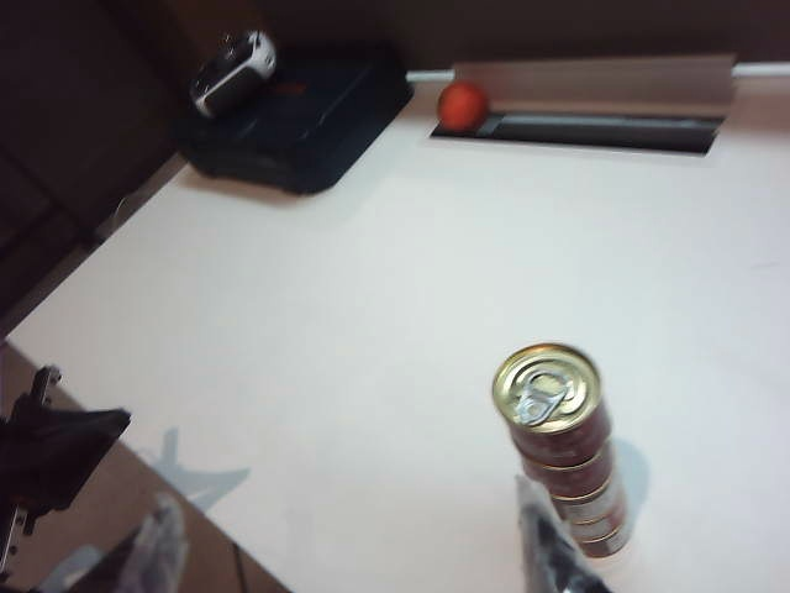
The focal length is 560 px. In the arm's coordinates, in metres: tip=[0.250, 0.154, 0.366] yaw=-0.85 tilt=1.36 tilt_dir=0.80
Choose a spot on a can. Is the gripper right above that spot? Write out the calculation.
Can: pixel (547, 386)
Going straight down, the gripper lands: below the image
Gap right in the image ≈ 0.024 m
Gap up in the image ≈ 0.133 m
Image right, in the arm's axes = (cos(yaw), sin(yaw)) = (cos(-0.85), sin(-0.85)) = (0.660, -0.751)
Image up, in the arm's axes = (-sin(yaw), cos(yaw)) = (0.751, 0.660)
Move = gap right × image right + gap up × image up = 0.024 × (0.660, -0.751) + 0.133 × (0.751, 0.660) = (0.116, 0.070) m
Target = tip + move = (0.250, 0.154) + (0.116, 0.070) = (0.366, 0.224) m
Length of the move = √(0.116² + 0.070²) = 0.135 m
Lined up (within 0.02 m)? 0.135 ≥ 0.02, so no
